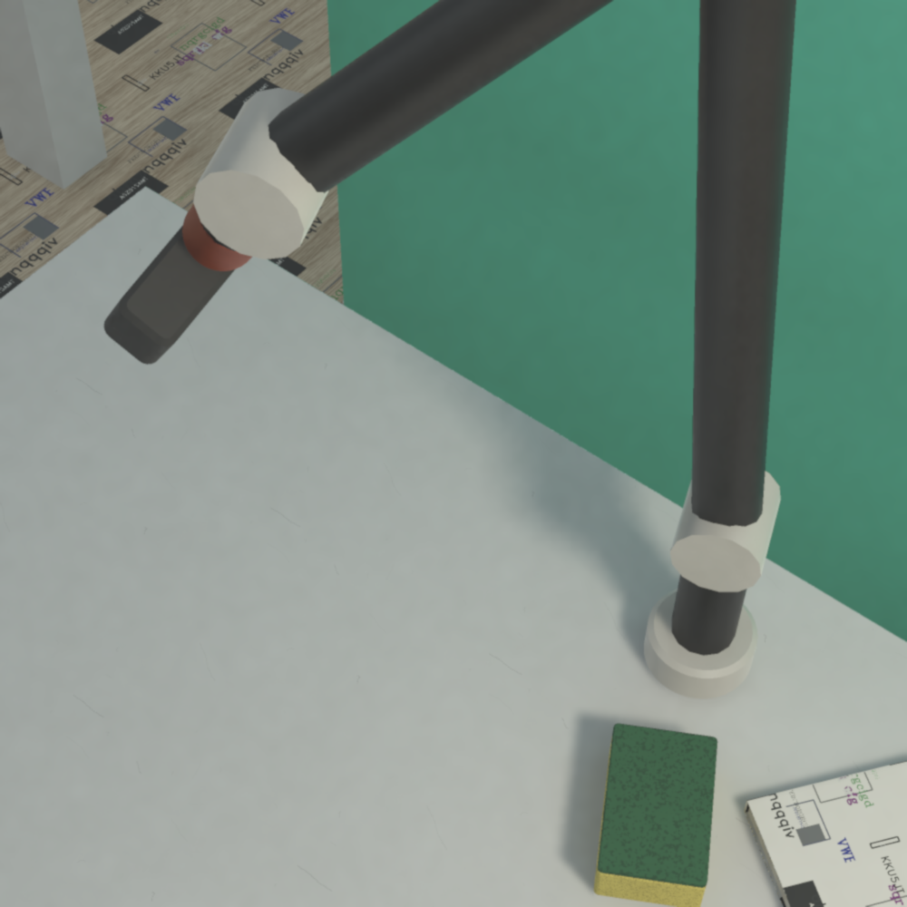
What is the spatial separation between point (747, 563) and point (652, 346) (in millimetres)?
585

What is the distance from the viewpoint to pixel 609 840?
1128mm

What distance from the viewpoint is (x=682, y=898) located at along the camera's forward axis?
1130 millimetres

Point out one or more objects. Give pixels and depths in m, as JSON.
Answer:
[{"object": "sponge", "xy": [657, 816], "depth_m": 1.139}]

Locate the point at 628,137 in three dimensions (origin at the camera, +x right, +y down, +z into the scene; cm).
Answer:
(14.7, -26.7, 150.8)

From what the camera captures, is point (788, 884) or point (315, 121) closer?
point (315, 121)

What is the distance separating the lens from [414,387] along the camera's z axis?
1.409 meters

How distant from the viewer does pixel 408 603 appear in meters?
1.284

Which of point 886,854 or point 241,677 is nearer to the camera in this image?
point 886,854

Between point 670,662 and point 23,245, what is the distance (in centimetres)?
141.9

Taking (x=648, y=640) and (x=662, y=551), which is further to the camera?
(x=662, y=551)

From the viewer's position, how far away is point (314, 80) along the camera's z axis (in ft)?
8.461

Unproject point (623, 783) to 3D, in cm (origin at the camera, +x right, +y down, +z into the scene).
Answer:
(11.0, 21.3, 115.3)

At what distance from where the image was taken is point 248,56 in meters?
2.610

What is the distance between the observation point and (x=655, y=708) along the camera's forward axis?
48.53 inches

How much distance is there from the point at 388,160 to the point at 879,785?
2.735 feet

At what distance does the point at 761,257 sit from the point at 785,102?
9.5cm

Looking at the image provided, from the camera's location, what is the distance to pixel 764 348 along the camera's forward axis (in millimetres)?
989
